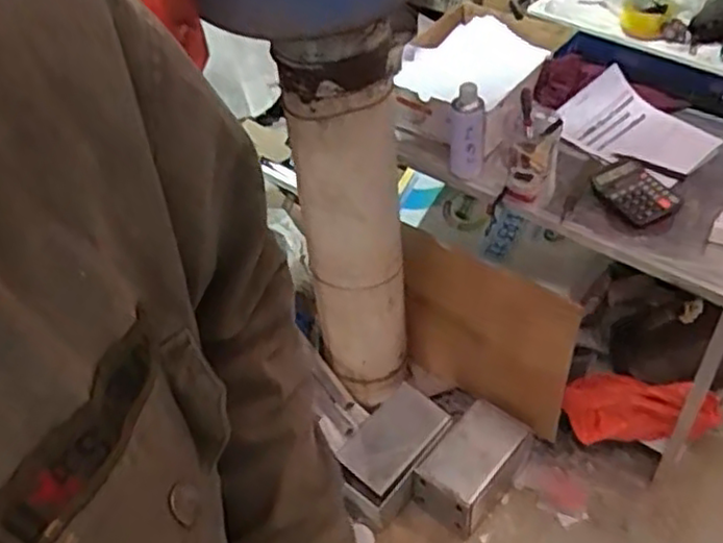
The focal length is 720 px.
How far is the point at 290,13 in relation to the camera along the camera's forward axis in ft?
3.384

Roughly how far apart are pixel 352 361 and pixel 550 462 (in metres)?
0.468

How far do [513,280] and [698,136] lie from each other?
0.429 metres

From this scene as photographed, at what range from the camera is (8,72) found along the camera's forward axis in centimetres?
21.9

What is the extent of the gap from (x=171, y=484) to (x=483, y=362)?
1.328 meters

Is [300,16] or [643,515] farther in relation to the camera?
[643,515]

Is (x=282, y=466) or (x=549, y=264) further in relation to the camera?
(x=549, y=264)

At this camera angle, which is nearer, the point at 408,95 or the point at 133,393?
the point at 133,393

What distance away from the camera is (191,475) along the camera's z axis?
0.986 feet

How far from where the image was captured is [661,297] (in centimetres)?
160.9

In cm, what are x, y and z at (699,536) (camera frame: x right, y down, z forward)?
(65.2, 51.1, 139.6)

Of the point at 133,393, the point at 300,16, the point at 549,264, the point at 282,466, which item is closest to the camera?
the point at 133,393

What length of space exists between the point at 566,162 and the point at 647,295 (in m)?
0.406

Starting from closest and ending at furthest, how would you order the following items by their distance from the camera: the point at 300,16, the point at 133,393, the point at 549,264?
the point at 133,393 < the point at 300,16 < the point at 549,264

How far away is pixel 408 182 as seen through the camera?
1.742 m

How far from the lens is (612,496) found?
4.819ft

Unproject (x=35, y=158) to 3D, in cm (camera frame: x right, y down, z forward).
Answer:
(-10.5, -3.6, 23.3)

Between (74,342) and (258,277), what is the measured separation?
0.703 ft

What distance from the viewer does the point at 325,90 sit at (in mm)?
1170

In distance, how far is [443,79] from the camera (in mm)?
1514

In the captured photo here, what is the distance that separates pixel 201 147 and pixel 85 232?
7.1cm

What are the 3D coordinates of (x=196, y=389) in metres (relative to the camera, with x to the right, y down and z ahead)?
(-0.071, 0.051, 0.310)

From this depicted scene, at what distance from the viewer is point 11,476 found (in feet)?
0.755
